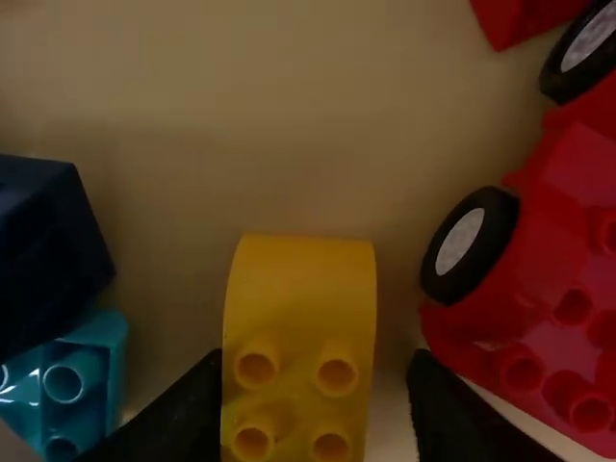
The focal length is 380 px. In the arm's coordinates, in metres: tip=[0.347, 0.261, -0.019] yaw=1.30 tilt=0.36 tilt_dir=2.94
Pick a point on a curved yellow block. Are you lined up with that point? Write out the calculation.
Curved yellow block: pixel (300, 299)
Going straight down, the gripper lands at: (318, 371)
Offset right in the image ≈ -0.003 m
Offset up in the image ≈ 0.023 m
Image right, in the arm's axes = (cos(yaw), sin(yaw)) = (cos(1.30), sin(1.30)) = (0.267, 0.964)
Image up, in the arm's axes = (-sin(yaw), cos(yaw)) = (-0.964, 0.267)
Move = offset right * image right + offset up * image up = -0.003 * (0.267, 0.964) + 0.023 * (-0.964, 0.267) = (-0.023, 0.003) m
Goal = tip + move = (0.347, 0.261) + (-0.023, 0.003) = (0.324, 0.264) m
Length of the move = sqrt((-0.023)^2 + 0.003^2) = 0.023 m
Lined up (within 0.02 m)? 0.023 >= 0.02, so no
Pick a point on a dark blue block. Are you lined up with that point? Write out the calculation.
Dark blue block: pixel (43, 250)
Going straight down, the gripper lands at: (318, 371)
Offset right in the image ≈ -0.054 m
Offset up in the image ≈ 0.034 m
Image right, in the arm's axes = (cos(yaw), sin(yaw)) = (cos(1.30), sin(1.30)) = (0.267, 0.964)
Image up, in the arm's axes = (-sin(yaw), cos(yaw)) = (-0.964, 0.267)
Move = offset right * image right + offset up * image up = -0.054 * (0.267, 0.964) + 0.034 * (-0.964, 0.267) = (-0.047, -0.043) m
Goal = tip + move = (0.347, 0.261) + (-0.047, -0.043) = (0.300, 0.218) m
Length of the move = sqrt((-0.047)^2 + (-0.043)^2) = 0.064 m
Lined up (within 0.02 m)? 0.064 >= 0.02, so no
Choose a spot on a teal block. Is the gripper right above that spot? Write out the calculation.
Teal block: pixel (82, 376)
Going straight down, the gripper lands at: (318, 371)
Offset right in the image ≈ -0.050 m
Offset up in the image ≈ 0.006 m
Image right, in the arm's axes = (cos(yaw), sin(yaw)) = (cos(1.30), sin(1.30)) = (0.267, 0.964)
Image up, in the arm's axes = (-sin(yaw), cos(yaw)) = (-0.964, 0.267)
Move = offset right * image right + offset up * image up = -0.050 * (0.267, 0.964) + 0.006 * (-0.964, 0.267) = (-0.019, -0.047) m
Goal = tip + move = (0.347, 0.261) + (-0.019, -0.047) = (0.328, 0.214) m
Length of the move = sqrt((-0.019)^2 + (-0.047)^2) = 0.051 m
Lined up (within 0.02 m)? 0.051 >= 0.02, so no
